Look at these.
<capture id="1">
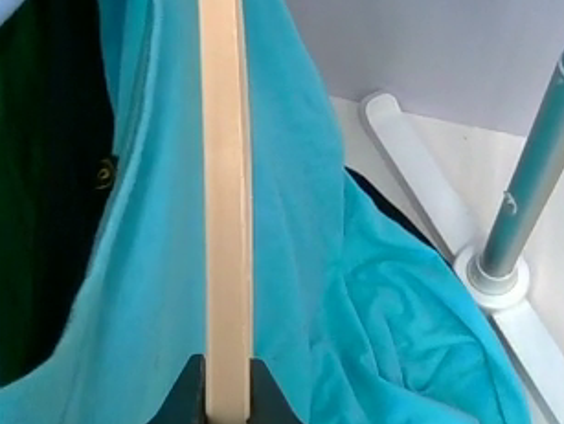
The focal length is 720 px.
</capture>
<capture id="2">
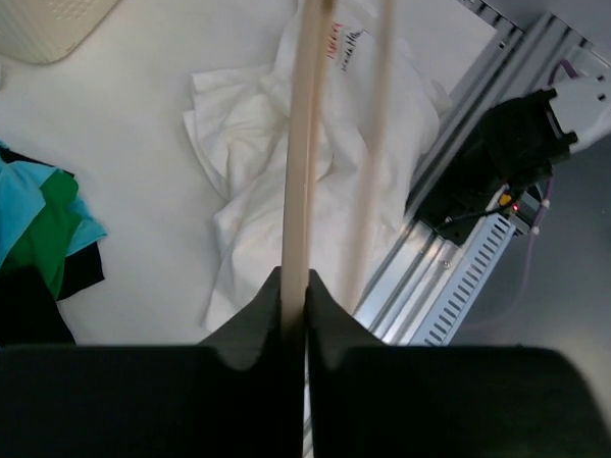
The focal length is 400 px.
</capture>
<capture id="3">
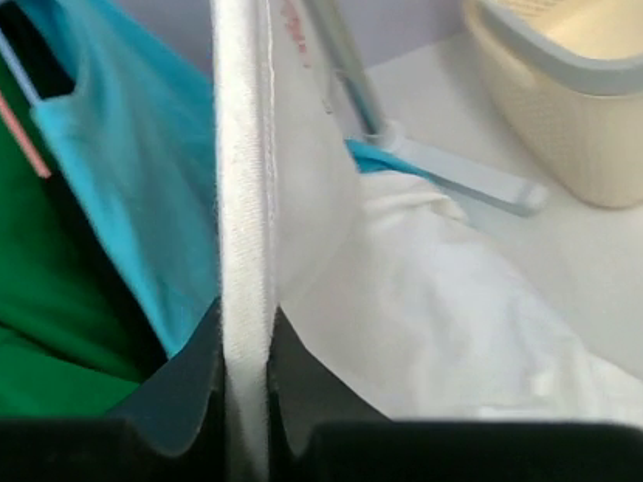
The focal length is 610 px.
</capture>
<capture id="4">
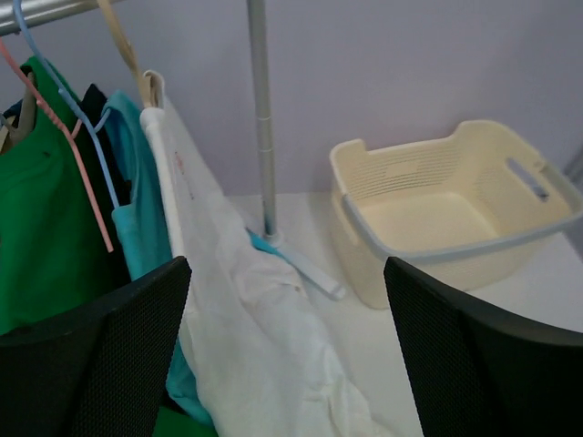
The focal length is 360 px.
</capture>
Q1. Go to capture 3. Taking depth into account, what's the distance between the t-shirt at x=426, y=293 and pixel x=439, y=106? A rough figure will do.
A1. The segment joining the t-shirt at x=426, y=293 and pixel x=439, y=106 has a length of 31 cm.

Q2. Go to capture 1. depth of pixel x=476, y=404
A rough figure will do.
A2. The distance between the camera and pixel x=476, y=404 comes out to 48 cm.

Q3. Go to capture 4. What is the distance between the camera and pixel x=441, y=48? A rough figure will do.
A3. Pixel x=441, y=48 sits 58 cm from the camera.

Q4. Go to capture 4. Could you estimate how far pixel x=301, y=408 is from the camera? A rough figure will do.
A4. The distance between the camera and pixel x=301, y=408 comes out to 48 cm.

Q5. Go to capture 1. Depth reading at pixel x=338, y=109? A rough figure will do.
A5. The range from the camera to pixel x=338, y=109 is 64 cm.

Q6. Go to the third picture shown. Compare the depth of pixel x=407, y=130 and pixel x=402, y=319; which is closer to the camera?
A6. Between pixel x=407, y=130 and pixel x=402, y=319, the one that comes first in depth is pixel x=402, y=319.

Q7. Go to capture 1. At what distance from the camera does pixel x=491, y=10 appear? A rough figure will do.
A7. Looking through the camera, pixel x=491, y=10 is about 51 cm away.

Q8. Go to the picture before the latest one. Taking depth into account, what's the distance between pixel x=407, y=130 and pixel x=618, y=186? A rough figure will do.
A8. The 3D distance between pixel x=407, y=130 and pixel x=618, y=186 comes to 24 cm.

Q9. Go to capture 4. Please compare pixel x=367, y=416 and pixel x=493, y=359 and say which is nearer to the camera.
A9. Pixel x=367, y=416 and pixel x=493, y=359 differ in depth, and the closer of them is pixel x=493, y=359.

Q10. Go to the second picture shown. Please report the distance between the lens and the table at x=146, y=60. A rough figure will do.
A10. Relative to the camera, the table at x=146, y=60 sits at a depth of 49 cm.

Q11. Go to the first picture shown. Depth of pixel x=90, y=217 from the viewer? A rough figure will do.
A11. Pixel x=90, y=217 is at a depth of 21 cm.

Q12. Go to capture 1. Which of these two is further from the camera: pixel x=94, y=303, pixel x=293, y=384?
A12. When pixel x=94, y=303 and pixel x=293, y=384 are compared by camera distance, the farther is pixel x=293, y=384.

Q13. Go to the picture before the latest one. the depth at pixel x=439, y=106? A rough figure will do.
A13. Pixel x=439, y=106 lies at roughly 70 cm from the camera.

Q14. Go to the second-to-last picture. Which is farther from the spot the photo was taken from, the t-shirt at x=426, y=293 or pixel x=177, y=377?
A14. Between the t-shirt at x=426, y=293 and pixel x=177, y=377, the more distant from the lens is the t-shirt at x=426, y=293.

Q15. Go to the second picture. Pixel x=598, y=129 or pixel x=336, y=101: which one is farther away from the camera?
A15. Of pixel x=598, y=129 and pixel x=336, y=101, the more distant from the viewpoint is pixel x=336, y=101.

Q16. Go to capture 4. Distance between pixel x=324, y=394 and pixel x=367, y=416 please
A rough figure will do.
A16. Measured in 3D, the distance from pixel x=324, y=394 to pixel x=367, y=416 is 9 cm.

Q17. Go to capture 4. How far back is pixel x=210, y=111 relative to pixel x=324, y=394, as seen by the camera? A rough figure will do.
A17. From the camera, pixel x=210, y=111 is more distant than pixel x=324, y=394 by 15 cm.

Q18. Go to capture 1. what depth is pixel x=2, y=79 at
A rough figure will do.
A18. The range from the camera to pixel x=2, y=79 is 20 cm.

